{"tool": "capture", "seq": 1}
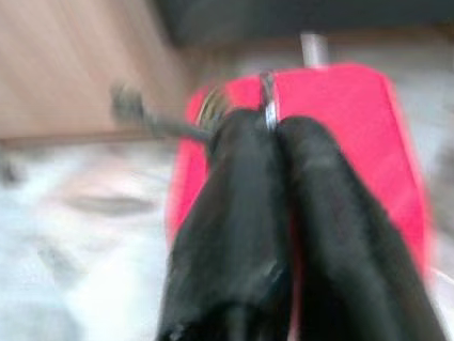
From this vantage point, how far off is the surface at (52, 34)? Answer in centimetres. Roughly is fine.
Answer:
90
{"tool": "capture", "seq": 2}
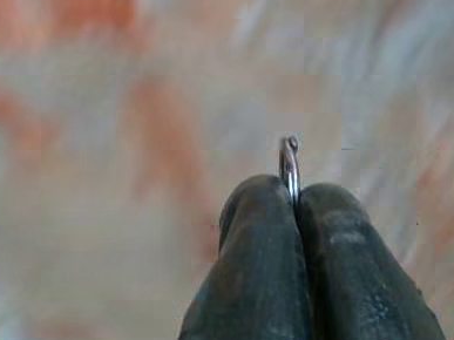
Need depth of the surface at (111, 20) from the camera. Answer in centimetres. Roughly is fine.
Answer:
22
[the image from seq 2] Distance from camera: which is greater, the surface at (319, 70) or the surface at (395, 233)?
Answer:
surface at (395, 233)
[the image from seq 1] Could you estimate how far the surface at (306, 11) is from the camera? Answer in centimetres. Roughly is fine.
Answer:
94
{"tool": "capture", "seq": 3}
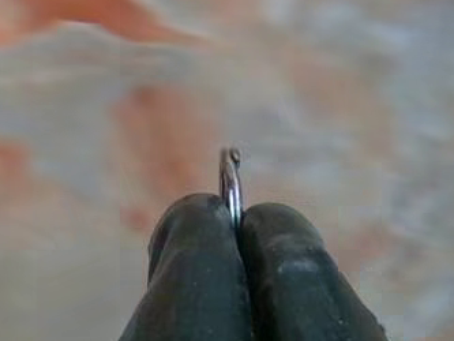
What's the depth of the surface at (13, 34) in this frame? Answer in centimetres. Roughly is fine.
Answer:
18
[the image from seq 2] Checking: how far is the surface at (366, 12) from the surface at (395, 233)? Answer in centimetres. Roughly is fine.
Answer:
15
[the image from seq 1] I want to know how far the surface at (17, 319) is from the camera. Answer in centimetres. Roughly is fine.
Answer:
94
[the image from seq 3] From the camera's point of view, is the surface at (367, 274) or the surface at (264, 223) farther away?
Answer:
surface at (367, 274)
